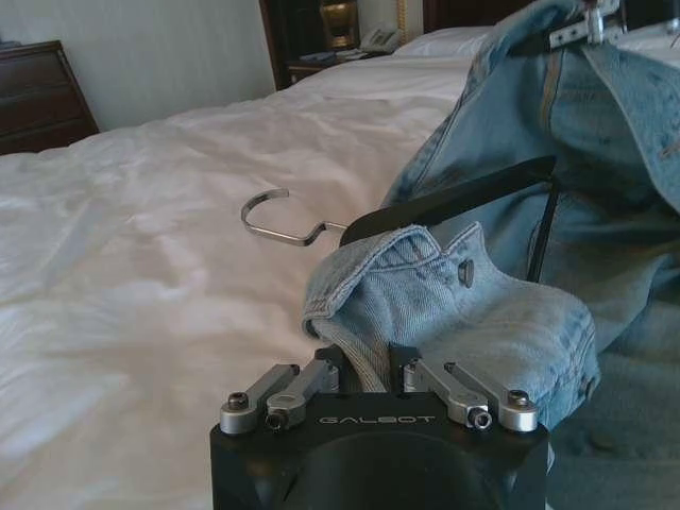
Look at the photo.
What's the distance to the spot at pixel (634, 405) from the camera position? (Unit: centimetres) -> 30.7 cm, roughly.
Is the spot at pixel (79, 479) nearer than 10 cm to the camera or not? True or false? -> false
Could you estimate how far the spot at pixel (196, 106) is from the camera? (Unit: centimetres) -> Around 330.9 cm.
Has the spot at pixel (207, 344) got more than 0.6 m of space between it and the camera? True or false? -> false
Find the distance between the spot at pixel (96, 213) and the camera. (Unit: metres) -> About 0.775 m.
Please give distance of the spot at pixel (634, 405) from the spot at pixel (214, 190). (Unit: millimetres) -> That's roughly 686 mm.
